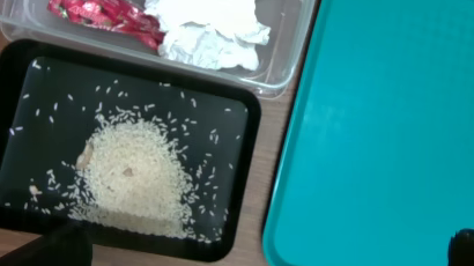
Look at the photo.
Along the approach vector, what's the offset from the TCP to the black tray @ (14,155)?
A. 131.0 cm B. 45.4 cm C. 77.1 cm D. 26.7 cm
D. 26.7 cm
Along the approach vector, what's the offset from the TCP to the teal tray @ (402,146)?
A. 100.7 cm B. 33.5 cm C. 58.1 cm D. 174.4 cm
B. 33.5 cm
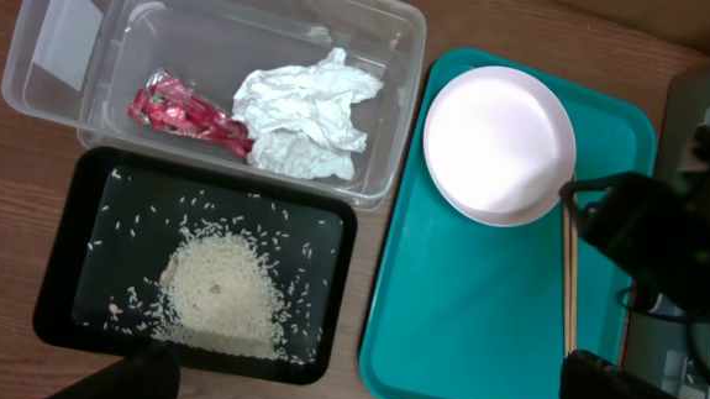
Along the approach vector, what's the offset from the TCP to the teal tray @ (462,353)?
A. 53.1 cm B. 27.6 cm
B. 27.6 cm
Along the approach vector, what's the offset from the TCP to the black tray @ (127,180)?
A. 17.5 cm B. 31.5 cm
B. 31.5 cm
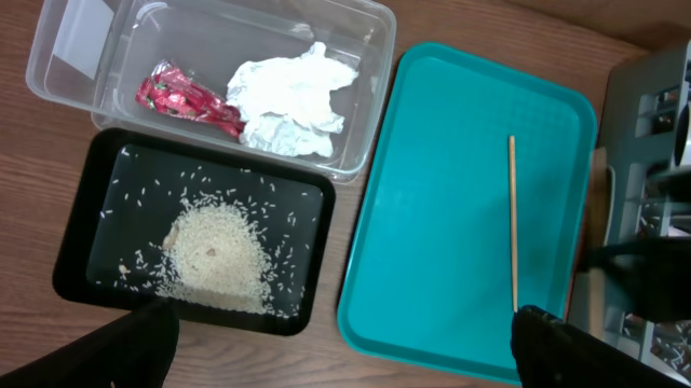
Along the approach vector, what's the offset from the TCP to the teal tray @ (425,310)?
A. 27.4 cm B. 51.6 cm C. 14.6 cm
A. 27.4 cm
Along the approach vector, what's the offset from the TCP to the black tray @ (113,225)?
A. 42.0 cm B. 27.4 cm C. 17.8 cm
B. 27.4 cm
